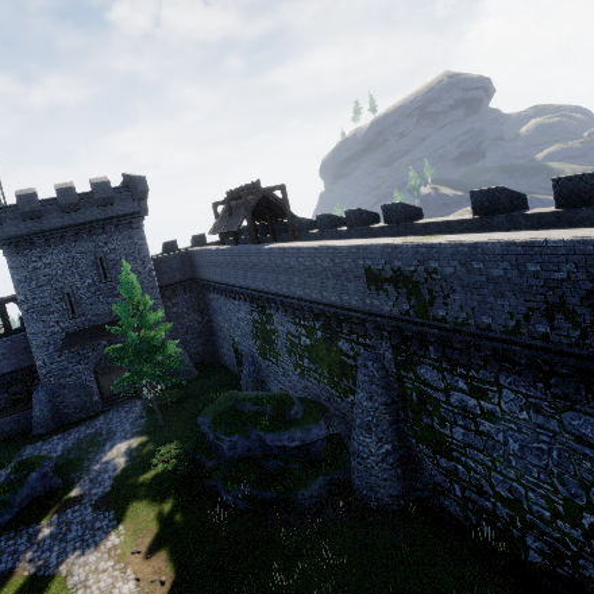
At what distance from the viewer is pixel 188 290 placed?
38.5m

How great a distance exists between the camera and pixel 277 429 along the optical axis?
774 inches

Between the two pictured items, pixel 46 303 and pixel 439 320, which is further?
pixel 46 303

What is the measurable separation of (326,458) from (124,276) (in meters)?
15.5

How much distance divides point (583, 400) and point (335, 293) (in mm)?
9198

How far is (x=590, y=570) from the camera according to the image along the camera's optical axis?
1245cm

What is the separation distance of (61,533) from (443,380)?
17694 mm

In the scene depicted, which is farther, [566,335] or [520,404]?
[520,404]

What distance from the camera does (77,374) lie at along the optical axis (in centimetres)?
3206

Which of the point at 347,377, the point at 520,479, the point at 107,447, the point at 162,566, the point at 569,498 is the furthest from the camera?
the point at 107,447

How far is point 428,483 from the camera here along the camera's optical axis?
17430 millimetres

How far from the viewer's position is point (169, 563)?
669 inches

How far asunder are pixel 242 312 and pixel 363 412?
14853 mm

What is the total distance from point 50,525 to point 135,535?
4.66 m

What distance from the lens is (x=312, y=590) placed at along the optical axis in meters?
14.9

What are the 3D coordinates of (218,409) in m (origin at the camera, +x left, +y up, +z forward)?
(4.29, -5.90, 23.32)

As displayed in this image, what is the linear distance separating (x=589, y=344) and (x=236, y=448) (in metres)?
15.2

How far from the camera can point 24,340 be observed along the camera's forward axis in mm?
32738

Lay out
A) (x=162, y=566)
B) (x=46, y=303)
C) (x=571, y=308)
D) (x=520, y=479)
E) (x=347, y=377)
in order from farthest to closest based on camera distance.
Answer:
(x=46, y=303), (x=347, y=377), (x=162, y=566), (x=520, y=479), (x=571, y=308)

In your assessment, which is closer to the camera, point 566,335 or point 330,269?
point 566,335

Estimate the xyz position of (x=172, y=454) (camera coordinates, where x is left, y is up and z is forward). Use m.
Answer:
(6.40, -7.86, 22.17)

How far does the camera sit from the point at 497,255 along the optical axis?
1115 cm

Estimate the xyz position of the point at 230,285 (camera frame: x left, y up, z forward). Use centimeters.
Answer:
(479, 89, 3009)
